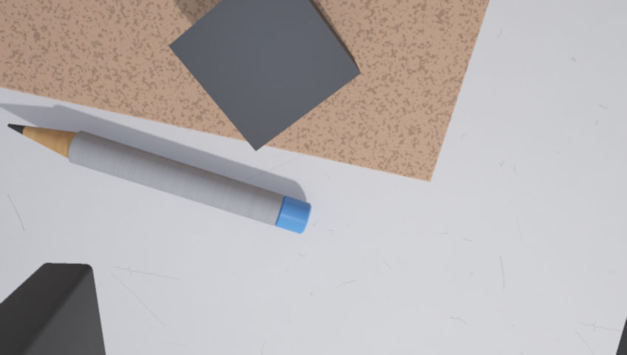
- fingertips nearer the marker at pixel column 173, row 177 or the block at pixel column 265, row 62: The block
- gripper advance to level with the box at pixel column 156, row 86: 126 mm
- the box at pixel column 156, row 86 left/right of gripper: Left
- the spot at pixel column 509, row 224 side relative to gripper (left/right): Right
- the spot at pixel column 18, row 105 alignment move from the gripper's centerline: Left by 154 mm and up by 5 mm
